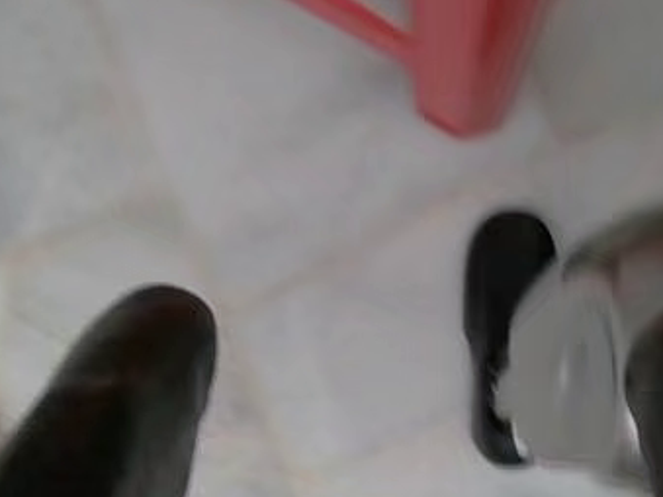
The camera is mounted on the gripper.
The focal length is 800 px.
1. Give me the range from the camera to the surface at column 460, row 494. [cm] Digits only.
59.3
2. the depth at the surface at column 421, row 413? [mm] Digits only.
595
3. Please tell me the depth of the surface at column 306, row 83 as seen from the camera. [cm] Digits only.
59.9
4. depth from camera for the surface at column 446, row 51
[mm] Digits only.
449
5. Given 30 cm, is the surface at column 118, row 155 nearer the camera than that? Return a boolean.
false
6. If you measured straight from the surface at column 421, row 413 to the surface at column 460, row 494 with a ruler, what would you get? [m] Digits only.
0.070
